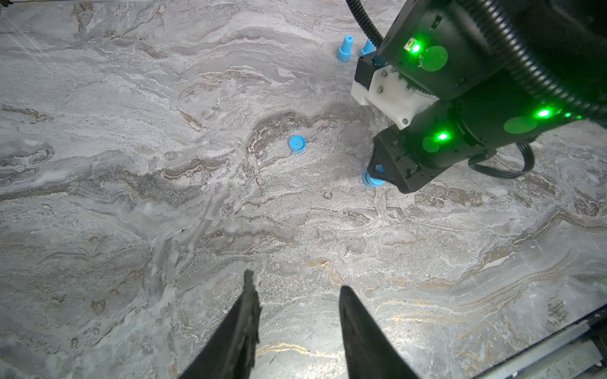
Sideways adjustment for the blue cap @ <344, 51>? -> right by 9.0 centimeters
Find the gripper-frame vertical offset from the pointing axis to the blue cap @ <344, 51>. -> up by 10.7 centimeters
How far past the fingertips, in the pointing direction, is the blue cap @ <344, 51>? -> 41.7 centimeters
